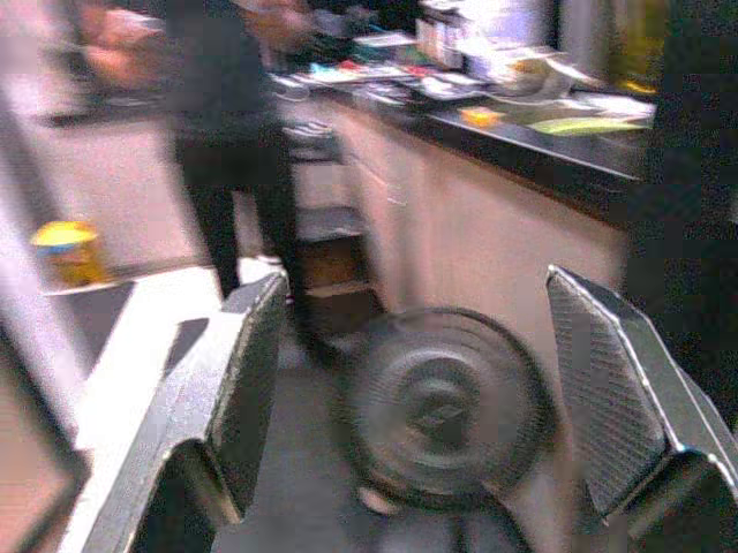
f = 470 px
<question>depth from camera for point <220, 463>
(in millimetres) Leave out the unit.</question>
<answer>71</answer>
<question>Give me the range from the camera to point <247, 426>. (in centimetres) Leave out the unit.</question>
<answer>8.1</answer>
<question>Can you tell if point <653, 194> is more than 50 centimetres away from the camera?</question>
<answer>No.</answer>
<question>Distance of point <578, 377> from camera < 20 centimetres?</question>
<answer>Yes.</answer>
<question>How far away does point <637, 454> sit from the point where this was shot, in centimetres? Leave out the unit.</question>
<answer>7.3</answer>
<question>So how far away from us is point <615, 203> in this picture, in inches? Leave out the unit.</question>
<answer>19.9</answer>
